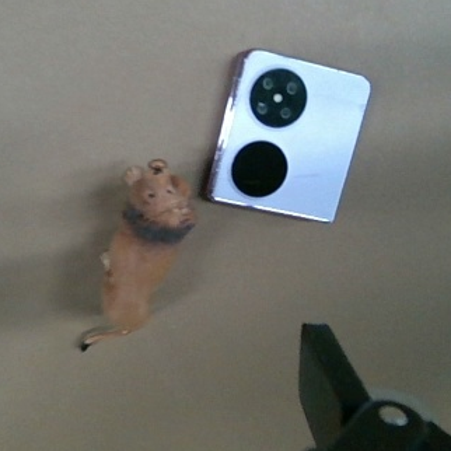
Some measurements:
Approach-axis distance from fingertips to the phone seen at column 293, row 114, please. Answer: ~13.4 centimetres
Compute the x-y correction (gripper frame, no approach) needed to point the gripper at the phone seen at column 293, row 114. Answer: 7.3 centimetres to the right / 6.9 centimetres up
